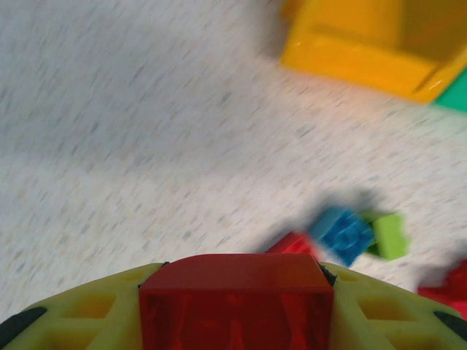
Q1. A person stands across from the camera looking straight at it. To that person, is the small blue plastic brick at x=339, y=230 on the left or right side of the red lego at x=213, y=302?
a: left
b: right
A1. a

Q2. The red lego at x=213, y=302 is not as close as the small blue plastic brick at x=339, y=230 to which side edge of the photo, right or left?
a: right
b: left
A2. a

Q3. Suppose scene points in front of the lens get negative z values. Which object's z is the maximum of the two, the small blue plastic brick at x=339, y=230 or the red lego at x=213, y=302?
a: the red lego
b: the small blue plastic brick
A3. a

